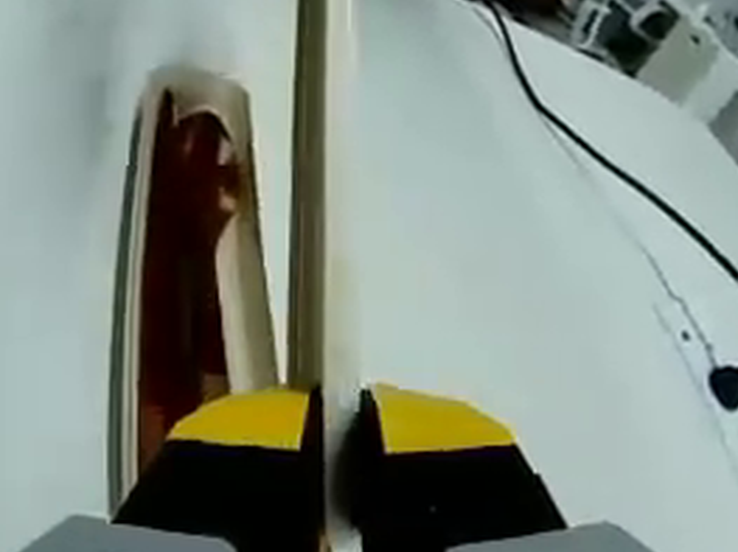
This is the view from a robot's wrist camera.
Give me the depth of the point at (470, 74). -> Its depth is about 510 millimetres.
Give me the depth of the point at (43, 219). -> Its depth is about 206 millimetres.
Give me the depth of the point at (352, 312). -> Its depth is about 114 millimetres.
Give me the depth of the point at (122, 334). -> Its depth is about 201 millimetres.
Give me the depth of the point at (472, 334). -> Its depth is about 298 millimetres.
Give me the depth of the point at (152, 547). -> Its depth is about 64 millimetres.
